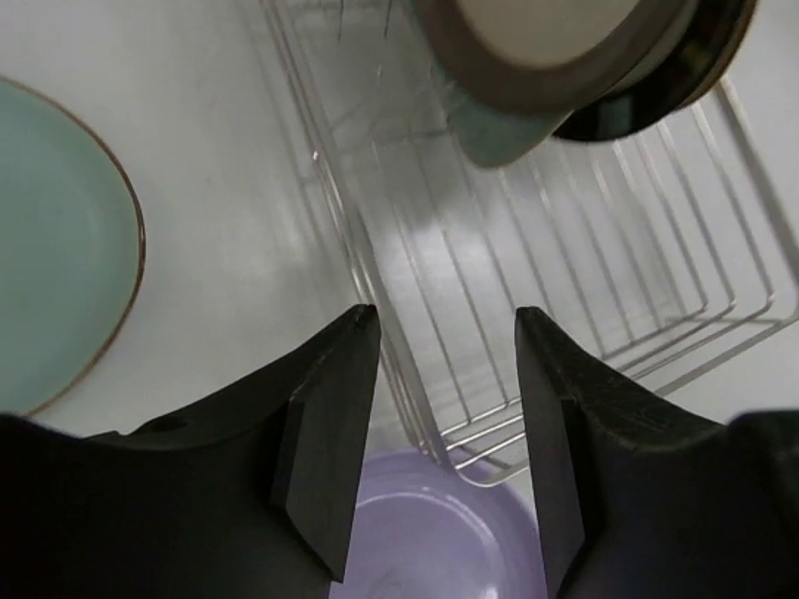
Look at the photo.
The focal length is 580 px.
In image terms, is the pale green plate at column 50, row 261 left of the end effector? Yes or no? Answer: yes
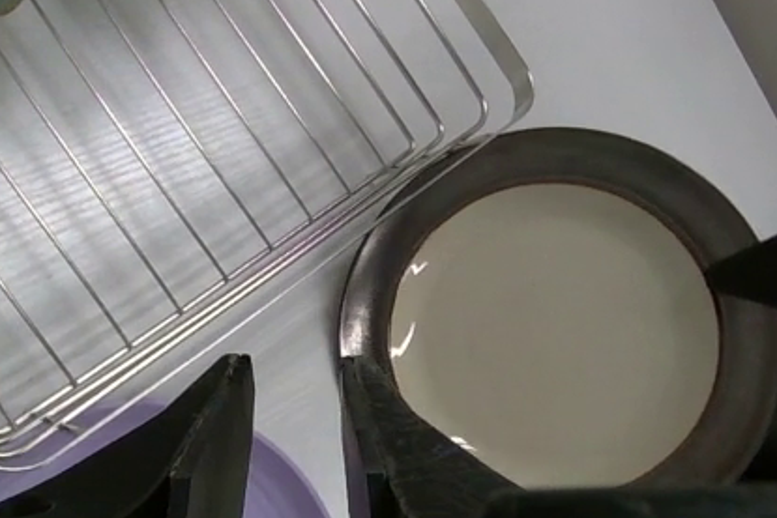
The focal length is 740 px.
In image terms, is the dish rack at column 92, row 165 left of the end effector? Yes or no? Answer: yes
